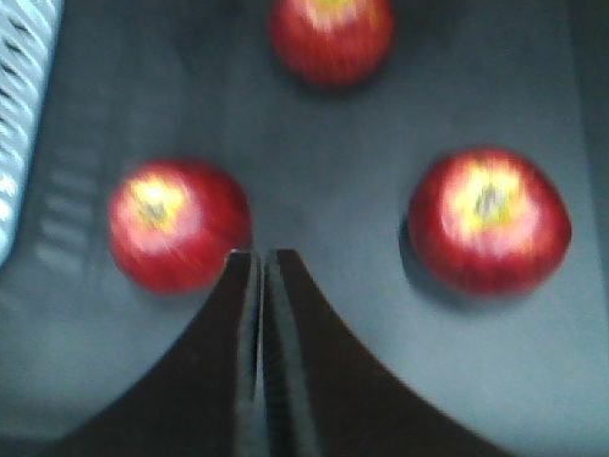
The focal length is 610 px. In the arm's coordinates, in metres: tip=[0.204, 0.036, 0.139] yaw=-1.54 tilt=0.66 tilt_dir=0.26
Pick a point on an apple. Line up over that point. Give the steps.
Apple: pixel (487, 218)
Spot straight below the gripper: (320, 308)
Error right in the image ≈ 0.078 m
Error up in the image ≈ 0.040 m
Image right, in the arm's axes = (cos(yaw), sin(yaw)) = (cos(-1.54), sin(-1.54)) = (0.031, -1.000)
Image up, in the arm's axes = (-sin(yaw), cos(yaw)) = (1.000, 0.031)
Move = error right × image right + error up × image up = 0.078 × (0.031, -1.000) + 0.040 × (1.000, 0.031) = (0.042, -0.077) m
Goal = tip + move = (0.204, 0.036) + (0.042, -0.077) = (0.246, -0.041) m
Distance to move = √(0.042² + (-0.077)²) = 0.088 m
Lined up before the move (within 0.02 m)? 0.088 ≥ 0.02, so no
